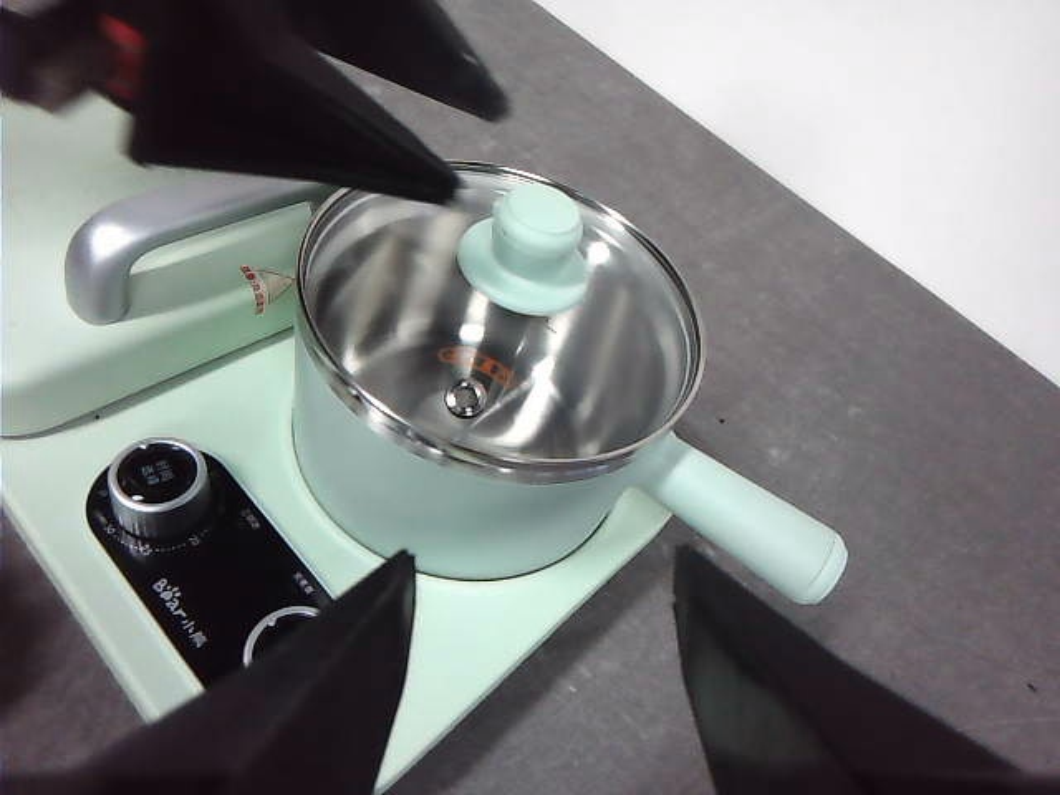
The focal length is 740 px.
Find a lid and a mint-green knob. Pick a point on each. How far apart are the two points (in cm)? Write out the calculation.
Lid: at (418, 290), depth ≈ 30.2 cm
Mint-green knob: at (520, 257), depth ≈ 26.0 cm
Gap in the image plane ≈ 4.3 cm
Depth gap = 30.2 - 26.0 = 4.2 cm
Total distance = √(gap in the image plane² + depth gap²) = √(4.3² + 4.2²) = 6.0 cm
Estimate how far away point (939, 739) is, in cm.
7.0
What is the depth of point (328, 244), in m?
0.283
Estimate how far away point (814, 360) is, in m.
0.556
